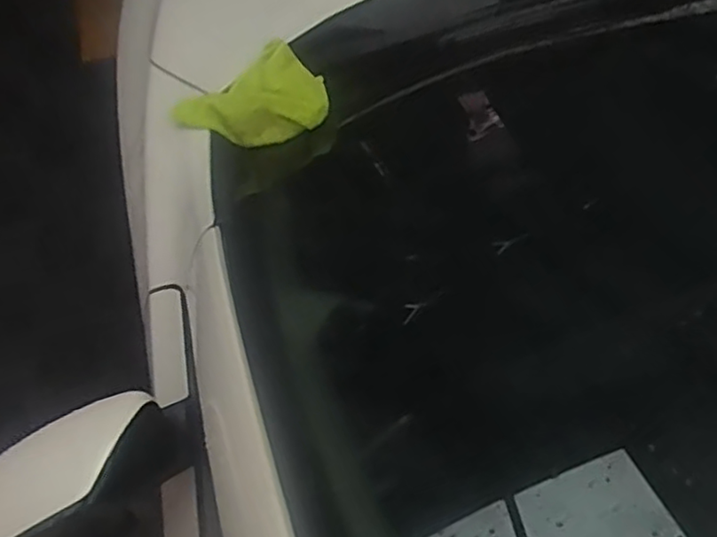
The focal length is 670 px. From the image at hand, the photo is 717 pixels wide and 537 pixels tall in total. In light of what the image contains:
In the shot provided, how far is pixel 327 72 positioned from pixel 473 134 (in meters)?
1.636

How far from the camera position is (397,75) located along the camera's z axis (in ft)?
3.192

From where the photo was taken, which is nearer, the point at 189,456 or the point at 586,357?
the point at 189,456

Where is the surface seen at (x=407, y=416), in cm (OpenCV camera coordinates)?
(15.1, 45.5, 203.8)

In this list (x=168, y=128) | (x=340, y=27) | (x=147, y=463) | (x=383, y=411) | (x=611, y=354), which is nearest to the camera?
(x=147, y=463)

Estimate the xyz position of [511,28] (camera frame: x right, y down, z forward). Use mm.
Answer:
(221, -346, 957)

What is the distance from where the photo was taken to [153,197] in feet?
2.992

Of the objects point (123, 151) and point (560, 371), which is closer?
point (123, 151)

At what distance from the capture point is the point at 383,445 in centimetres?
203.9

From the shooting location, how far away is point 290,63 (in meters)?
0.908

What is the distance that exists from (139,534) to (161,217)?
41.7cm

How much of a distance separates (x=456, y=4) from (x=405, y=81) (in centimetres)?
20.5

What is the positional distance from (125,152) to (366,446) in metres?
1.299

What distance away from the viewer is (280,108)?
83.5cm

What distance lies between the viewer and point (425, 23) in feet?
3.531

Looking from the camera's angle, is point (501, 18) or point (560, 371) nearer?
point (501, 18)

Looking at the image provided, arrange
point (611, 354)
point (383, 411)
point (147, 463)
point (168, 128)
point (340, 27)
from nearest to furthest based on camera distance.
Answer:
1. point (147, 463)
2. point (168, 128)
3. point (340, 27)
4. point (611, 354)
5. point (383, 411)

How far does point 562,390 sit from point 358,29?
1233 mm

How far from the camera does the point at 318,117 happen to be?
0.872 m

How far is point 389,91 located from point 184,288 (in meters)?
0.425

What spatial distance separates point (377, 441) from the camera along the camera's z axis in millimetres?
2042

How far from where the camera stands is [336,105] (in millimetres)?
957

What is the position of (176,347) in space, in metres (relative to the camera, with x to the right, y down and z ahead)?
(-0.243, 0.106, 0.891)
